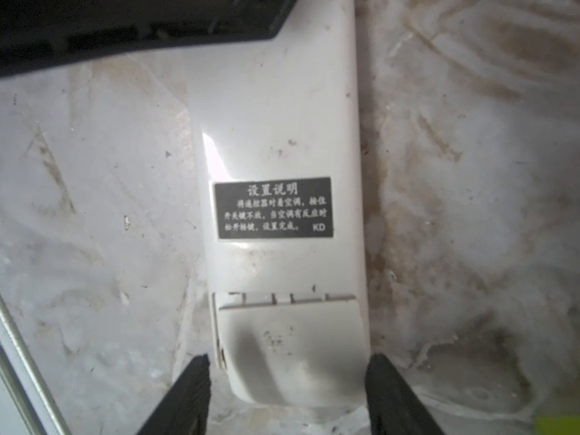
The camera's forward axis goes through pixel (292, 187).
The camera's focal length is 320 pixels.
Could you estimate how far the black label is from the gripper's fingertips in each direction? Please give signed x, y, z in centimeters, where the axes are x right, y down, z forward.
-0.4, -4.5, 0.4

